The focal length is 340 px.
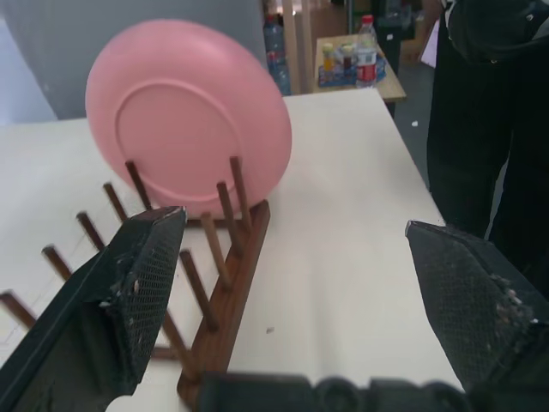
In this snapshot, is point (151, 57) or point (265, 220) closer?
point (151, 57)

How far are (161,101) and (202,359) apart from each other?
185 millimetres

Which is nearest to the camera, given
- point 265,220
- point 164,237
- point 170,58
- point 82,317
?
point 82,317

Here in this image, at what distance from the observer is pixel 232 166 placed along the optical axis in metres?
0.276

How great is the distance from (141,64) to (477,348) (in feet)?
0.830

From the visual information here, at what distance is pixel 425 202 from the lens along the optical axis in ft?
1.120

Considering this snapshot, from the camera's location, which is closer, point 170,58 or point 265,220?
point 170,58

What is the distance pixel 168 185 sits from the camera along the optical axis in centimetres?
30.4

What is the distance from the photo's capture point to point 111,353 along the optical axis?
0.064 metres

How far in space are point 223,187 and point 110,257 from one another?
0.699ft

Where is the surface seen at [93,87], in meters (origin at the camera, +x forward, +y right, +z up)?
(0.261, -0.141, 0.094)

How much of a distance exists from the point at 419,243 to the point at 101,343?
3.29 inches

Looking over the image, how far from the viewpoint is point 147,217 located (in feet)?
0.278

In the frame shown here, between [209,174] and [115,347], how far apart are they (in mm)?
233

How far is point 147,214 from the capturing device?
3.53 inches

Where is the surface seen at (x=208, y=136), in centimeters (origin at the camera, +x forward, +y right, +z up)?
(26.7, -5.2, 5.7)

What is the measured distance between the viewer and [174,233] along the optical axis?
9.5 cm

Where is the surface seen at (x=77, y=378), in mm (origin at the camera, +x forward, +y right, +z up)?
(58, -34, -29)

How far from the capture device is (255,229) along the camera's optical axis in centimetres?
31.5

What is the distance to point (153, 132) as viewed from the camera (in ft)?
0.892

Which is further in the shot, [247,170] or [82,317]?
[247,170]

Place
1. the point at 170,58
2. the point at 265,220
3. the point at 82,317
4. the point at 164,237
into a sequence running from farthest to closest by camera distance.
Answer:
the point at 265,220, the point at 170,58, the point at 164,237, the point at 82,317

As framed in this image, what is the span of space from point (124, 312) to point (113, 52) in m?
0.244
